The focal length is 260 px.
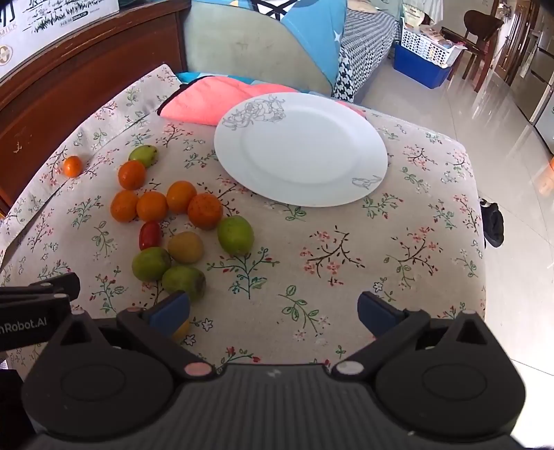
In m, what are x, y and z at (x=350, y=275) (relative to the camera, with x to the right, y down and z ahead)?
(0.066, 0.036, 0.213)

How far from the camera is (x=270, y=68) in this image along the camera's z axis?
41.0 cm

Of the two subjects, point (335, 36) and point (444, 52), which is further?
point (444, 52)

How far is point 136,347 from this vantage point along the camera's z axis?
0.069 m

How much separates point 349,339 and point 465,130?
1.454 meters

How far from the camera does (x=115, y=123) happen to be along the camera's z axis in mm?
320

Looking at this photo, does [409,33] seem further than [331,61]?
Yes

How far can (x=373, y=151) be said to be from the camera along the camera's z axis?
0.937 ft

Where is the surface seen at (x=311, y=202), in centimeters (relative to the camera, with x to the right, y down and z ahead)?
(3.5, -2.9, 23.9)

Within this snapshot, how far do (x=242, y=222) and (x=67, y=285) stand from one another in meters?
0.143

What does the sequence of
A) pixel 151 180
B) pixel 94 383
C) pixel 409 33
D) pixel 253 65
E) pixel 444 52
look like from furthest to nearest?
1. pixel 409 33
2. pixel 444 52
3. pixel 253 65
4. pixel 151 180
5. pixel 94 383

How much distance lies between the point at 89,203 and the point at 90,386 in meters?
0.277

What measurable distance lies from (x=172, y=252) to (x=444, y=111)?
1.570 meters

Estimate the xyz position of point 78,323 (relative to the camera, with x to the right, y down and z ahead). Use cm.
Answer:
(-6.6, 3.1, 6.5)

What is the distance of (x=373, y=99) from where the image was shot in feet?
3.523

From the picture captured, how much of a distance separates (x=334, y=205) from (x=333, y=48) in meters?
0.302

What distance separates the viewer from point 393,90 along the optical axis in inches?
46.21

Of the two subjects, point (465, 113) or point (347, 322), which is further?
point (465, 113)

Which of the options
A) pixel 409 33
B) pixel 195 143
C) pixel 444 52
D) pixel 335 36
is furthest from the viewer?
pixel 409 33

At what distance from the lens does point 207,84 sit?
336 mm

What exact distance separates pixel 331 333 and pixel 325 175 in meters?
0.162

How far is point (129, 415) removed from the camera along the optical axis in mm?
36

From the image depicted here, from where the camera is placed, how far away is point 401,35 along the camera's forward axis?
45.43 inches
